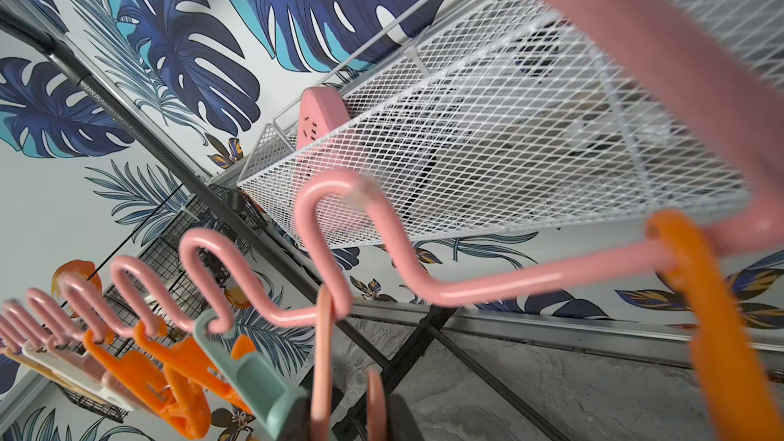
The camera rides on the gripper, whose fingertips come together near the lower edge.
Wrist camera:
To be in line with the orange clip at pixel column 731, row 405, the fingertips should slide 6.4 centimetres right.
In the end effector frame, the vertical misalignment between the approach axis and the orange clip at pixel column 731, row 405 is 3.6 centimetres up.
